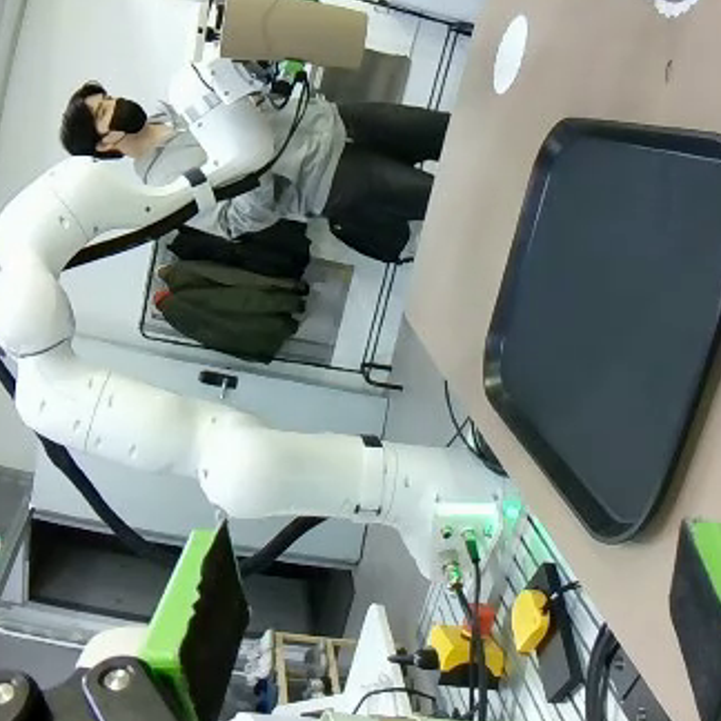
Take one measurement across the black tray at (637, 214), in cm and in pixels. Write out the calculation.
Actual span ≈ 26.4 cm
Edge pixels: (561, 494), (662, 130)
Span in pixels = √((662 − 561)² + (494 − 130)²) = 378 px
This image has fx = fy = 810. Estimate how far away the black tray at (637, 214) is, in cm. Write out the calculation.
Distance = focal length × actual span ÷ span in pixels = 810 × 26.4 ÷ 378 = 56.6 cm
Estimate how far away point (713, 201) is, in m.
0.469
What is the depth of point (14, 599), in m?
4.332
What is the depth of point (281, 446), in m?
0.928
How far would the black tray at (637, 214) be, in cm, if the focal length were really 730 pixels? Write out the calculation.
Distance = focal length × actual span ÷ span in pixels = 730 × 26.4 ÷ 378 = 51.0 cm
